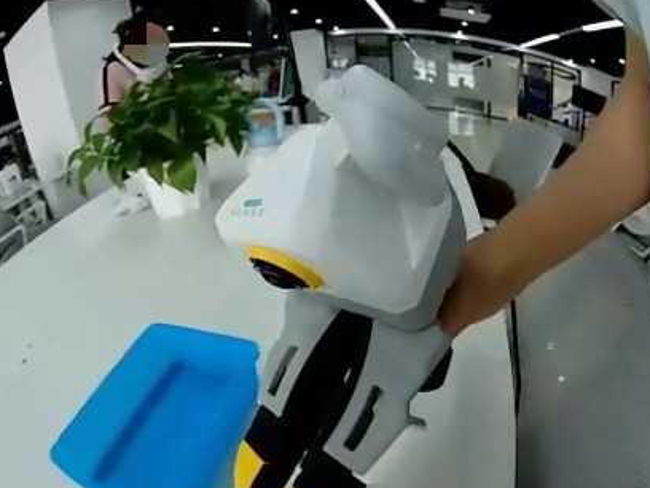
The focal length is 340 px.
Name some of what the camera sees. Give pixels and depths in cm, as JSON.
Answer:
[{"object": "leafy potted plant", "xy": [166, 114], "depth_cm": 53.1}]

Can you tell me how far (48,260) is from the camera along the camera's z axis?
0.60 metres

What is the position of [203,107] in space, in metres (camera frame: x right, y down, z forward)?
(-0.213, -0.269, 0.573)

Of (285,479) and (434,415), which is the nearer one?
(285,479)

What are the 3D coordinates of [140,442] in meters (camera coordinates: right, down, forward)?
(-0.160, 0.169, 0.224)

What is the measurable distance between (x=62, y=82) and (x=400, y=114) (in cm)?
305.0

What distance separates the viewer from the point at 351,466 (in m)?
0.11

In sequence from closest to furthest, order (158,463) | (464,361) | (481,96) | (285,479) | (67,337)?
(285,479), (158,463), (464,361), (67,337), (481,96)

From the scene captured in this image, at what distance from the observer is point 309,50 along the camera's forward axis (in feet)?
16.99

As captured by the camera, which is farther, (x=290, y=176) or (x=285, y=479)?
(x=285, y=479)

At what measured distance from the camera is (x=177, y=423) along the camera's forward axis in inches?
9.69

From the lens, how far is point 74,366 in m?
0.31

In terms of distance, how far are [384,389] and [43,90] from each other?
3.31 meters

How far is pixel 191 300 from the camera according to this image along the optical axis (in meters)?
0.41

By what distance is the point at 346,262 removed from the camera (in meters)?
0.10

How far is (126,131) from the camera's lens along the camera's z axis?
53.9 centimetres

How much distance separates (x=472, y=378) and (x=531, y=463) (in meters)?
0.10

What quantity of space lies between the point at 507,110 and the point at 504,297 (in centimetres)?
644.5
